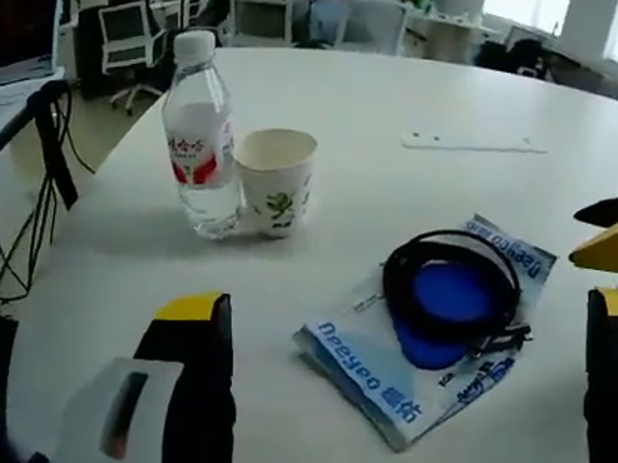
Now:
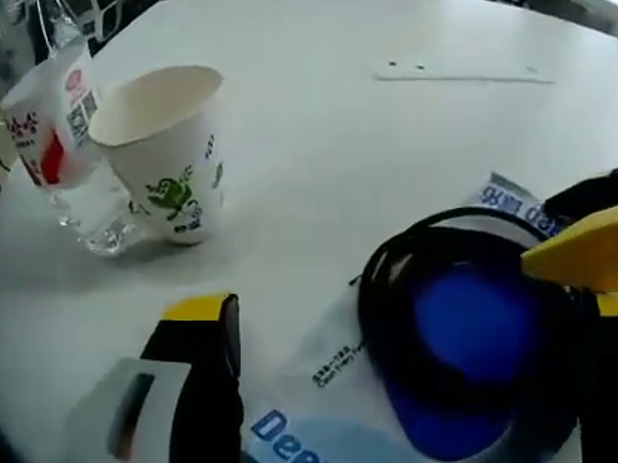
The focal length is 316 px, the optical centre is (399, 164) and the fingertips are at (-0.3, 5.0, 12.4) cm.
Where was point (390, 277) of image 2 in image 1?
[400, 264]
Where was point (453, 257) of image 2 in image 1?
[442, 255]
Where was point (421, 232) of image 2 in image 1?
[417, 242]
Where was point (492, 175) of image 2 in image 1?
[475, 215]
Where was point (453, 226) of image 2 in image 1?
[440, 241]
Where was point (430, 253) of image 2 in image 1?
[423, 254]
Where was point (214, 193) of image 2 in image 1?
[302, 207]
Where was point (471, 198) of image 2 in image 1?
[459, 225]
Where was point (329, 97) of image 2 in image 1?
[369, 156]
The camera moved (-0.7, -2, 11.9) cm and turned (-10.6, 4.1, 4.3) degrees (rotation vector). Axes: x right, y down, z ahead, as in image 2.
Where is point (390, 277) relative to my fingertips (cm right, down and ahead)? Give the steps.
In image 1: (400, 264)
Lens distortion: small
Without the rotation = (400, 264) rotated by (10.6, -4.1, -4.3) degrees = (383, 203)
Shift in y = 203 - 277 = -74 px
Pixels from centre = 203 - 164 = 39 px
Depth = (focal length * move down - pixels from centre * move ahead) / shift = (316 * (-2) - 39 * 11.9) / (-74) = (-632 - 464.1) / (-74) = -1096.1 / (-74) = 14.8 cm
Right of the camera: about -0.4 cm
Down from the camera: about 5.6 cm
Offset = (right, down, depth) - fingertips = (-0.4, 5.6, 14.8) - (-0.3, 5.0, 12.4) = (-0.1, 0.6, 2.4) cm
Between the fingers? no
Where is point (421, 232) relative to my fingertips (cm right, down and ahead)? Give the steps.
In image 1: (417, 242)
Lens distortion: small
Without the rotation = (417, 242) rotated by (10.6, -4.1, -4.3) degrees = (398, 181)
Shift in y = 181 - 232 = -51 px
Pixels from centre = 181 - 164 = 17 px
Depth = (focal length * move down - pixels from centre * move ahead) / shift = (316 * (-2) - 17 * 11.9) / (-51) = (-632 - 202.3) / (-51) = -834.3 / (-51) = 16.4 cm
Right of the camera = (x - centre x) * depth / focal length = (421 - 399) * 16.4 / 316 = 1.1 cm
Down from the camera = (y - centre y) * depth / focal length = (232 - 164) * 16.4 / 316 = 3.5 cm
Offset = (right, down, depth) - fingertips = (1.1, 3.5, 16.4) - (-0.3, 5.0, 12.4) = (1.4, -1.5, 4.0) cm
Between the fingers? no
